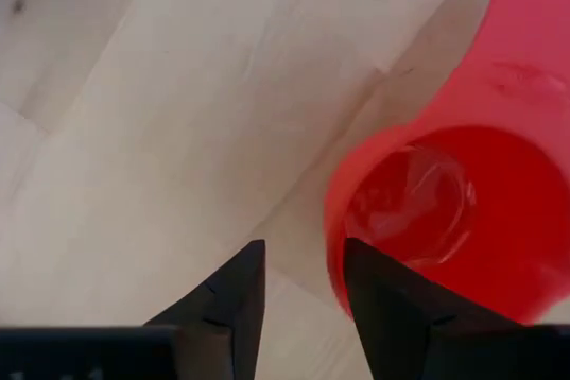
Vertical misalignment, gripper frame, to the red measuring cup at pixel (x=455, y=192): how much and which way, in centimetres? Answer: up 1.0 cm
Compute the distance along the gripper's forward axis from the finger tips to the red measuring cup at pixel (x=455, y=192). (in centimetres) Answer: 3.0 cm
